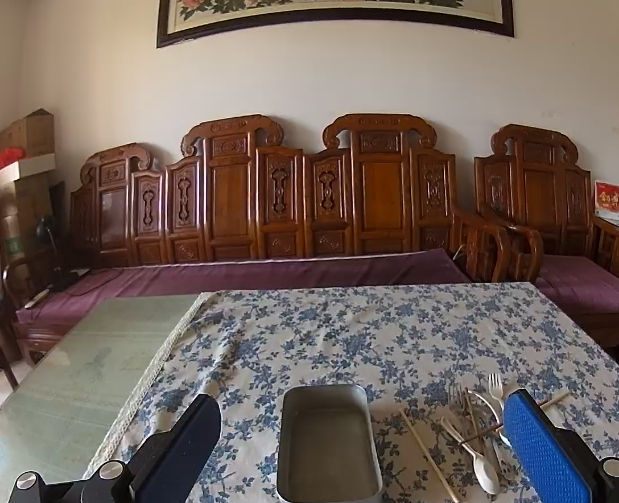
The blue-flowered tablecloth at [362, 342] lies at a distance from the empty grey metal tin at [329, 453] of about 30.1cm.
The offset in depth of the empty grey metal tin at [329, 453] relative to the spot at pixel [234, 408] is -10.8cm.
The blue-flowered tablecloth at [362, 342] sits 70.1cm from the camera.
